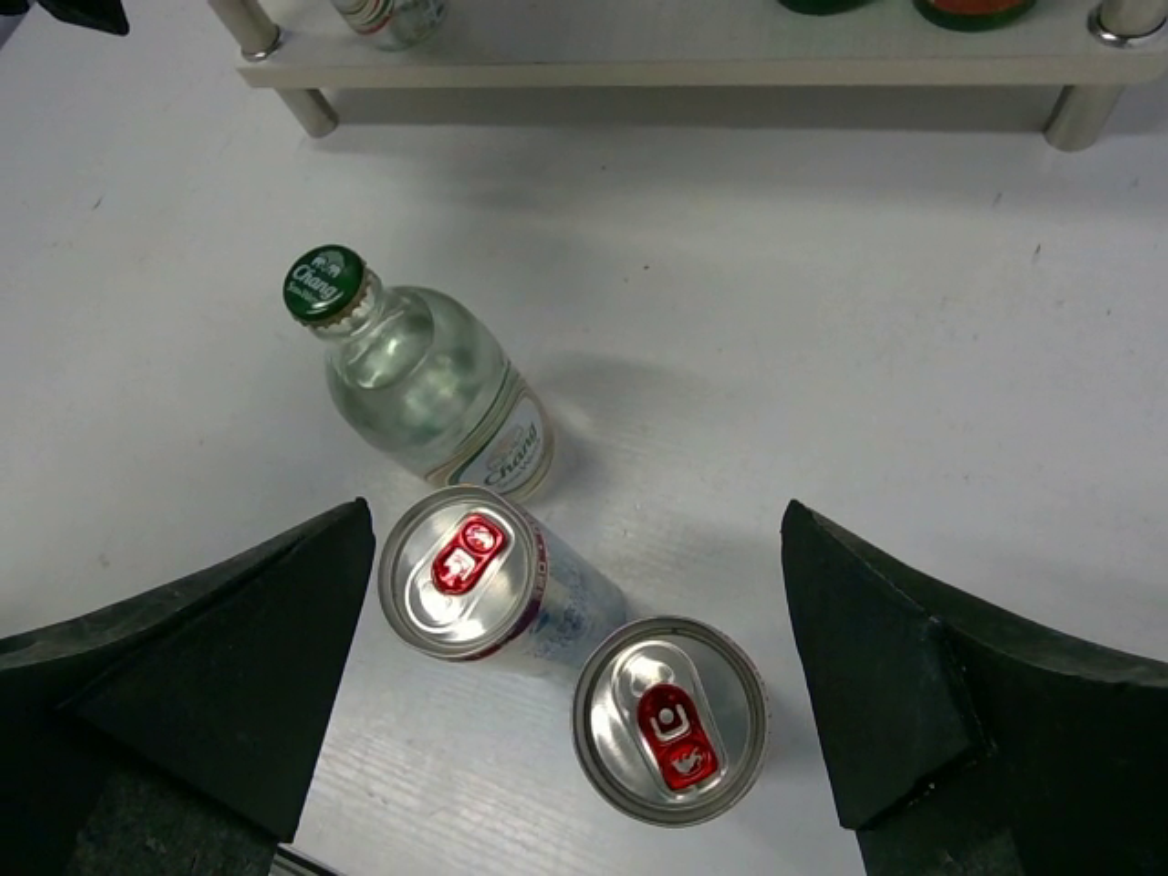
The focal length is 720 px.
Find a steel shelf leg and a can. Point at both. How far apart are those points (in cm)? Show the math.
Steel shelf leg: at (258, 35), depth ≈ 42.3 cm
Can: at (670, 716), depth ≈ 18.2 cm
Offset in the image plane ≈ 38.0 cm
Depth offset = 42.3 - 18.2 = 24.1 cm
Straight-line distance = sqrt(offset in the image plane^2 + depth offset^2) = sqrt(38.0^2 + 24.1^2) = 45.0 cm
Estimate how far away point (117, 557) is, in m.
0.403
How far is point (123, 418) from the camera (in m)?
0.440
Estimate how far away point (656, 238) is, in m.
0.398
